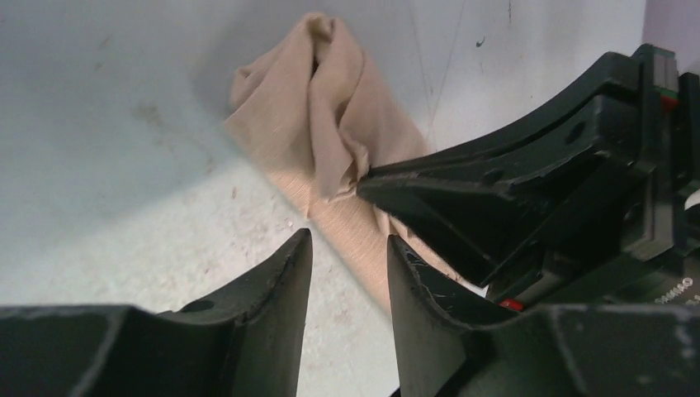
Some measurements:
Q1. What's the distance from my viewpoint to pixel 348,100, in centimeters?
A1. 18.1 centimeters

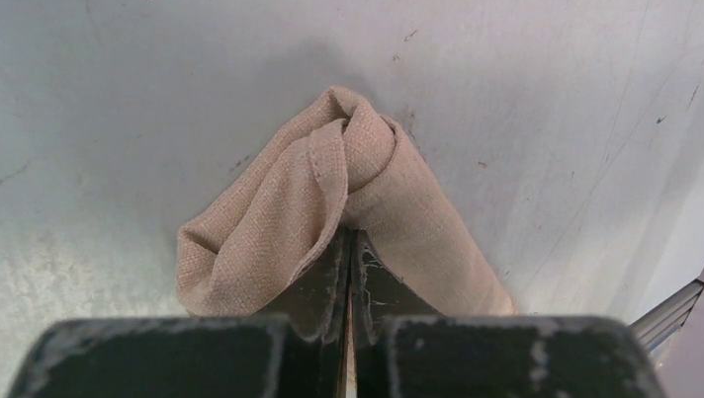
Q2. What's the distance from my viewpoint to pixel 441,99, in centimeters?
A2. 16.1 centimeters

